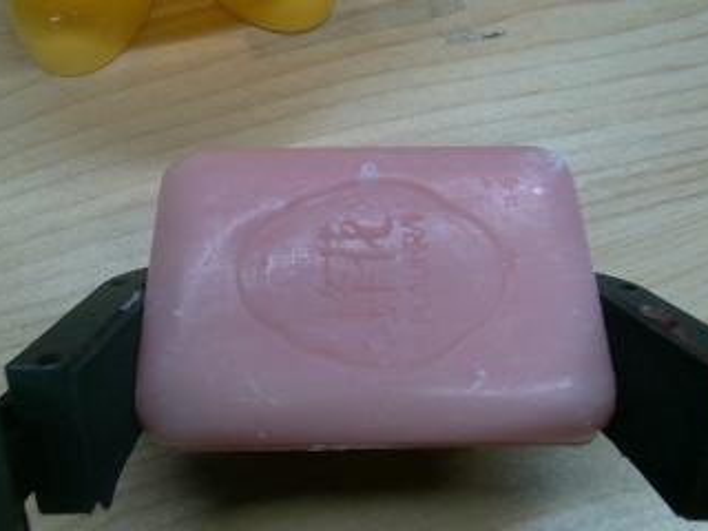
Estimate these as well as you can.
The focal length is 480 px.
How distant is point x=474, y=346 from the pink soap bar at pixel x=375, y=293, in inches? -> 0.7 inches.
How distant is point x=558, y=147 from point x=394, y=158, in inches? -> 2.7 inches.
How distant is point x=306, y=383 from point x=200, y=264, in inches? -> 1.0 inches.
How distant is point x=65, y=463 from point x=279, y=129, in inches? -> 3.6 inches.
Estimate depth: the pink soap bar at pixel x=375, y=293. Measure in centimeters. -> 7.4 centimeters.
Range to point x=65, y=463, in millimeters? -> 61 millimeters.
